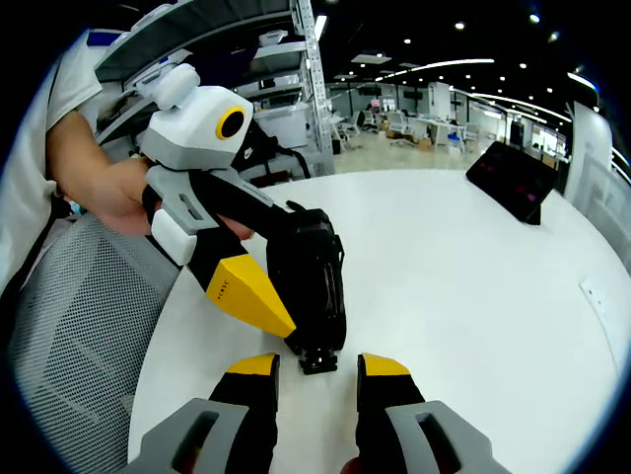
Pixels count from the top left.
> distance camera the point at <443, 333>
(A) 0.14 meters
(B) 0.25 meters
(A) 0.14 meters
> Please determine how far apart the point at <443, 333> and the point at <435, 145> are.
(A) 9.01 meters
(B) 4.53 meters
(B) 4.53 meters
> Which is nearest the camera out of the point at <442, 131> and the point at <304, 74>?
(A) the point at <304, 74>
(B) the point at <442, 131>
(A) the point at <304, 74>
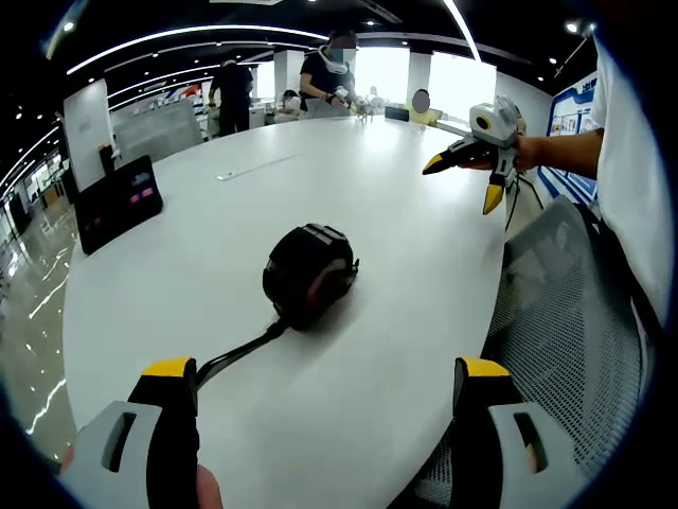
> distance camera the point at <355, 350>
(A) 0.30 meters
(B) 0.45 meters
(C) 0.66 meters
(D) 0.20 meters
(D) 0.20 meters
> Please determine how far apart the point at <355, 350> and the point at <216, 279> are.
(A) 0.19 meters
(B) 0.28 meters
(A) 0.19 meters
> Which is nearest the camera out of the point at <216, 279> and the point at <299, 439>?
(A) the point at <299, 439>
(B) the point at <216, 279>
(A) the point at <299, 439>
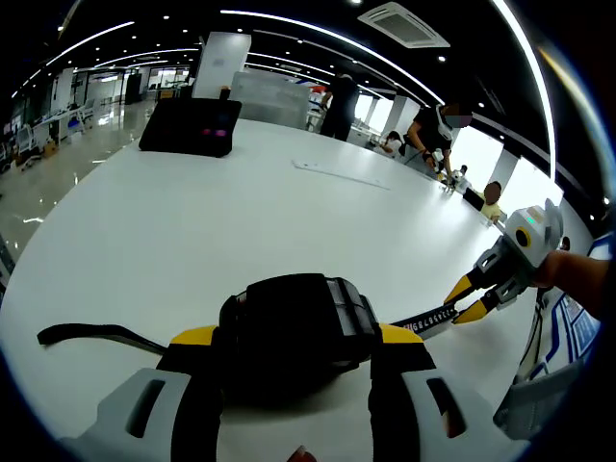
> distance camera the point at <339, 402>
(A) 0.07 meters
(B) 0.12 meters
(B) 0.12 meters
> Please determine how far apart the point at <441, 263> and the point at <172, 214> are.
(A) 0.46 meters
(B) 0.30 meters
(A) 0.46 meters
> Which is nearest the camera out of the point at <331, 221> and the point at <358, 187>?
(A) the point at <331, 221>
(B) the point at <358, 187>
(A) the point at <331, 221>
